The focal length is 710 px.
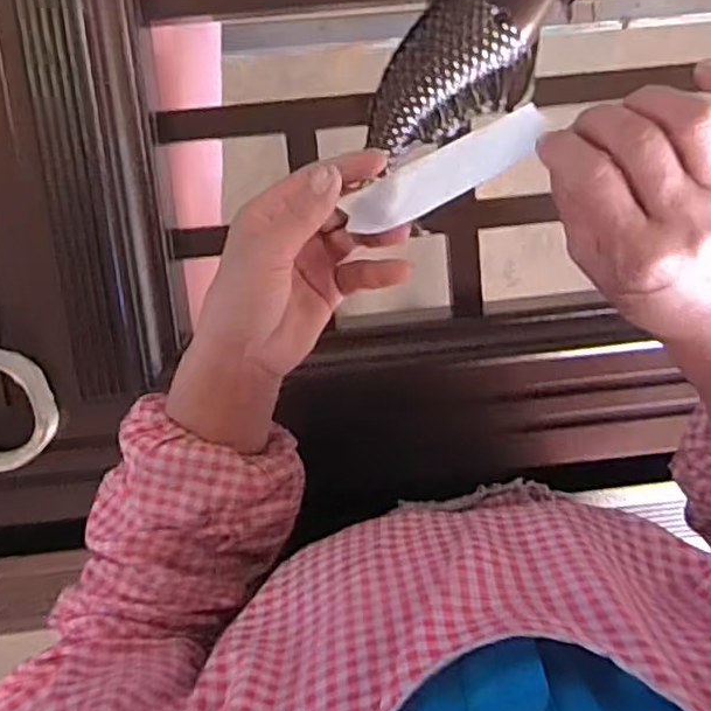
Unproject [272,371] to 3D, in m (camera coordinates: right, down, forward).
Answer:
(-0.048, 0.009, 0.414)

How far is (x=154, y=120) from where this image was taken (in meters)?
0.540

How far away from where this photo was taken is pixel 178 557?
414 mm

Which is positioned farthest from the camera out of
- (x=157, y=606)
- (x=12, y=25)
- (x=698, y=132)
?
(x=12, y=25)

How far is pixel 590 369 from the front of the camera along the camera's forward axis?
1.938 ft

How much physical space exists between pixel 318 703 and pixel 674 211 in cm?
24.6

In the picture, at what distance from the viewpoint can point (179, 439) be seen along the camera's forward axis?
402mm

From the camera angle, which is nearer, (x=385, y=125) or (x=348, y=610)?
(x=348, y=610)

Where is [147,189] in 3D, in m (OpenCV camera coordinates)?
(-0.159, -0.127, 0.538)

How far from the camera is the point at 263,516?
0.421m

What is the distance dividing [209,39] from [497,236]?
0.327 metres

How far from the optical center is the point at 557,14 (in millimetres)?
1016

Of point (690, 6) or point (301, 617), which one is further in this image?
point (690, 6)

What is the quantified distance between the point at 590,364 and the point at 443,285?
0.138 meters

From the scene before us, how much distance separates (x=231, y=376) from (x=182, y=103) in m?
0.333

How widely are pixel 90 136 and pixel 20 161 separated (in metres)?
0.057

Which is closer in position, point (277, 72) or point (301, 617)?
point (301, 617)

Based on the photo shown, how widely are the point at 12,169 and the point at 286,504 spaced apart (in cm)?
33.1

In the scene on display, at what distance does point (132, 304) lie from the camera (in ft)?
1.800

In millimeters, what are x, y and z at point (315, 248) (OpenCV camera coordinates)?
(-24, -66, 431)

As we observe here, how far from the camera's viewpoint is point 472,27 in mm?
529

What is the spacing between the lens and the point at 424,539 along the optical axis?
0.395 meters

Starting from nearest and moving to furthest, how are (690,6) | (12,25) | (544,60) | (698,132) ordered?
(698,132)
(12,25)
(690,6)
(544,60)
